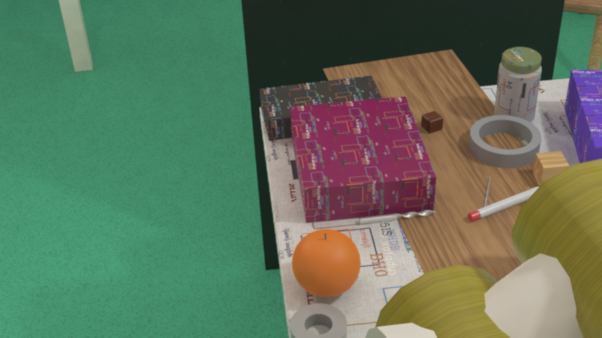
Prompt: Could you estimate how far the box near x=361, y=159 is from the camera? Round it.
Response: 4 feet

Prompt: In this image, which is closer: the cube near x=548, y=165 or the point at x=259, y=274?
Response: the cube near x=548, y=165

Prompt: Which one is deeper in the image, the point at x=529, y=55 or the point at x=306, y=11?
Response: the point at x=306, y=11

Prompt: How far is the point at x=498, y=182 from me, looking through this camera? Round it.
Response: 4 feet

